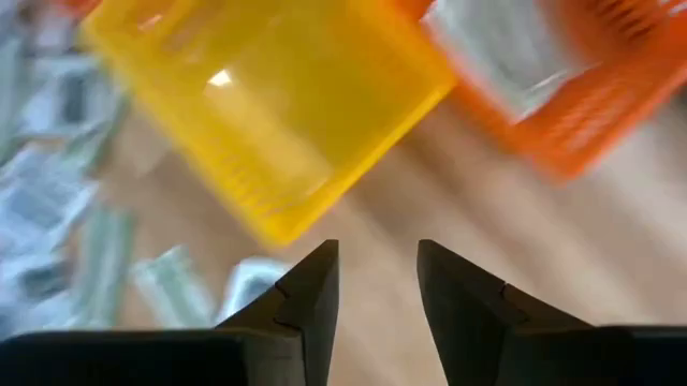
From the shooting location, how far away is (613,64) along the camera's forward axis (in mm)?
195

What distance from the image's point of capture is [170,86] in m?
0.199

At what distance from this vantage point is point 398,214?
0.696 feet

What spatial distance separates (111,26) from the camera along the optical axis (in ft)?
0.577

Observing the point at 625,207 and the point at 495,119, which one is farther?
the point at 625,207

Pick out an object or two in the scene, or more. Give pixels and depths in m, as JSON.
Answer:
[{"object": "red-orange basket", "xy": [581, 97], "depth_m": 0.195}]

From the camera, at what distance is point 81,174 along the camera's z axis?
0.741ft

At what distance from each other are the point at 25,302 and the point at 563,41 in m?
0.377

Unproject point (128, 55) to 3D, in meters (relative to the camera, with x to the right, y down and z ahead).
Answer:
(-0.117, -0.074, 0.183)

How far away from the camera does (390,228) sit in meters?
0.213

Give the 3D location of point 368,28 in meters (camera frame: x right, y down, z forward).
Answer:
(0.010, -0.082, 0.173)

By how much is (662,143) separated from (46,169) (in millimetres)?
382

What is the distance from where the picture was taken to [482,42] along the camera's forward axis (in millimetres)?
198

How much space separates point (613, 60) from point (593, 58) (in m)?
0.010

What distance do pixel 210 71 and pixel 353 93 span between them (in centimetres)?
9.2

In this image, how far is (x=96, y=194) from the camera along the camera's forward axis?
0.227 m

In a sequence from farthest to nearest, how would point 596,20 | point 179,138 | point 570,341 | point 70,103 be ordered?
point 70,103 > point 596,20 > point 179,138 > point 570,341

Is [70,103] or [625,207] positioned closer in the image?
[625,207]
